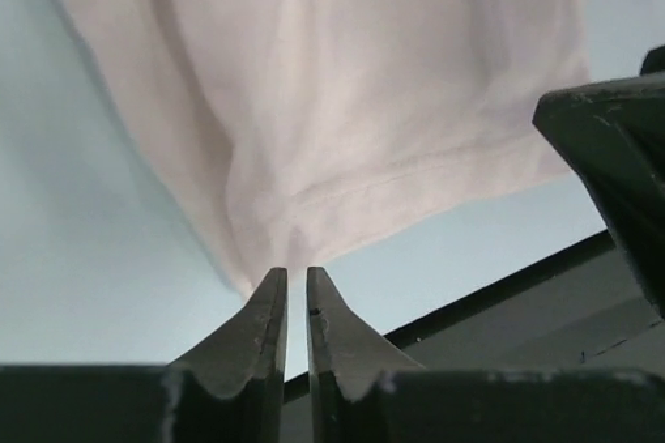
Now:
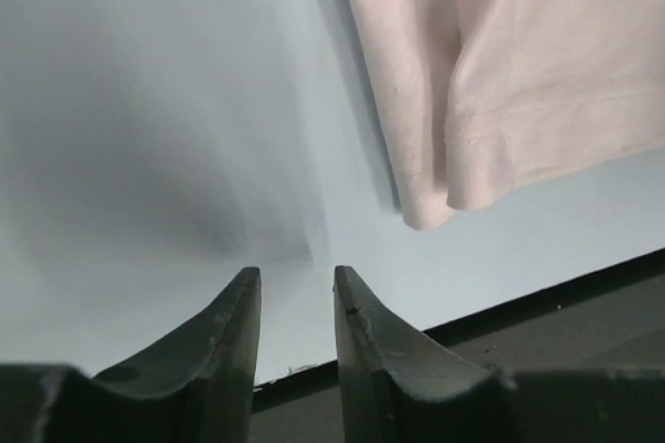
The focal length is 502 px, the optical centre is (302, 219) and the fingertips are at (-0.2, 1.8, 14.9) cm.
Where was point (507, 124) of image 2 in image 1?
[304, 213]
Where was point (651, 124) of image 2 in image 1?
[446, 190]
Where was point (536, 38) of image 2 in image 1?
[308, 143]
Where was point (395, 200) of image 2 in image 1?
[212, 269]
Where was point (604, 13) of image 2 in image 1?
[369, 116]
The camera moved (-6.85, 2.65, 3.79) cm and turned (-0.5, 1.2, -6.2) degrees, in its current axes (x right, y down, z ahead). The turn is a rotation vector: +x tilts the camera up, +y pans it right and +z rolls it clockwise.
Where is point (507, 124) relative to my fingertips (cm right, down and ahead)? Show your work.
In image 1: (304, 213)
Lens distortion: small
Corrected for the turn = (304, 213) rotated by (0.5, -1.2, 6.2) degrees = (294, 208)
Shift in x = 294 - 507 = -213 px
Pixels from centre = 294 - 302 = -8 px
Depth = (focal length * move right - pixels from centre * move ahead) / shift = (502 * (-6.85) - (-8) * 3.79) / (-213) = (-3438.7 - (-30.32)) / (-213) = -3408.38 / (-213) = 16.0 cm
Right of the camera = (x - centre x) * depth / focal length = (507 - 302) * 16.0 / 502 = 6.5 cm
Down from the camera = (y - centre y) * depth / focal length = (124 - 219) * 16.0 / 502 = -3.0 cm
Offset = (right, down, depth) - fingertips = (6.5, -3.0, 16.0) - (-0.2, 1.8, 14.9) = (6.7, -4.8, 1.1) cm
Between the fingers? no
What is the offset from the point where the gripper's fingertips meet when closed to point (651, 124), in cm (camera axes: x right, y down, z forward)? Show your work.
In image 1: (446, 190)
Lens distortion: small
Corrected for the turn = (446, 190) rotated by (0.5, -1.2, 6.2) degrees = (437, 201)
Shift in x = 437 - 651 = -214 px
Pixels from centre = 437 - 302 = 135 px
Depth = (focal length * move right - pixels from centre * move ahead) / shift = (502 * (-6.85) - 135 * 3.79) / (-214) = (-3438.7 - 511.65) / (-214) = -3950.35 / (-214) = 18.5 cm
Right of the camera ~ 13.1 cm
Down from the camera ~ -3.6 cm
Offset = (right, down, depth) - fingertips = (13.1, -3.6, 18.5) - (-0.2, 1.8, 14.9) = (13.3, -5.4, 3.6) cm
Between the fingers? no
